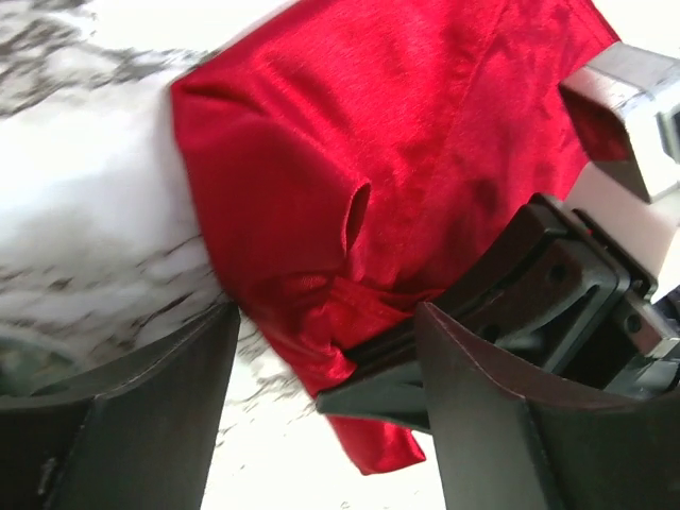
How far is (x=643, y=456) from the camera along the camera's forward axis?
0.042 meters

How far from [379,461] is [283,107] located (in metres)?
0.186

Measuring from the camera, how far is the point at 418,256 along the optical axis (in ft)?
0.657

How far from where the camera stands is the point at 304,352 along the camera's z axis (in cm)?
16.1

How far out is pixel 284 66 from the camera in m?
0.126

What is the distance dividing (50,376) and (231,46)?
0.354 ft

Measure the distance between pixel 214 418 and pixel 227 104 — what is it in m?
0.090

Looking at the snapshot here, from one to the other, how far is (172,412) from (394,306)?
119 millimetres

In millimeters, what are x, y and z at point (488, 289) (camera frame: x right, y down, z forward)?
(58, 12, 166)

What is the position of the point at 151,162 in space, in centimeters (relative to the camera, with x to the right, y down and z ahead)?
(-5.4, -2.8, 11.7)

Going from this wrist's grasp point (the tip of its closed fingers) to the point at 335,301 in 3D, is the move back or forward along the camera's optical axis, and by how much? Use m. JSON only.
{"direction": "forward", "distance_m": 0.021}

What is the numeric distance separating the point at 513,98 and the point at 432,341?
0.146 metres

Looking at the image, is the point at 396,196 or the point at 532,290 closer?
the point at 532,290

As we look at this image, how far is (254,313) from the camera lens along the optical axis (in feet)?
0.499

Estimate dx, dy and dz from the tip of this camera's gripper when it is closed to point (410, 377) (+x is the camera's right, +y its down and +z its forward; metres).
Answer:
(0.035, 0.031, 0.025)

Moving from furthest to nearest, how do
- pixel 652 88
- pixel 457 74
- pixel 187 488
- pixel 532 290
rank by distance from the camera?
pixel 457 74
pixel 532 290
pixel 652 88
pixel 187 488

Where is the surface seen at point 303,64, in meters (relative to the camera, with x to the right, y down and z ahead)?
(-0.012, -0.061, 0.130)

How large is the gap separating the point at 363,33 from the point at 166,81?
0.069 m

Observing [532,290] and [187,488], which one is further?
[532,290]

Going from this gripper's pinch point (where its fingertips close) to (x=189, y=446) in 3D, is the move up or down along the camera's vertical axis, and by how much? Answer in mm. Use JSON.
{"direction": "down", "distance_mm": 28}

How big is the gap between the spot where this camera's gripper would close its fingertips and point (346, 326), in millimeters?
32

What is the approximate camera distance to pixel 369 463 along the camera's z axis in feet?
0.734

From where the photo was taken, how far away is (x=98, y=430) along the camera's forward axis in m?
0.065

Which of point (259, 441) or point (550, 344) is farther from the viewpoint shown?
point (259, 441)

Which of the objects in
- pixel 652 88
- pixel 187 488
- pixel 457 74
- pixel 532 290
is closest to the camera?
pixel 187 488

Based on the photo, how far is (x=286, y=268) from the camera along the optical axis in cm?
13.3

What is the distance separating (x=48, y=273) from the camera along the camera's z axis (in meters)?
0.112
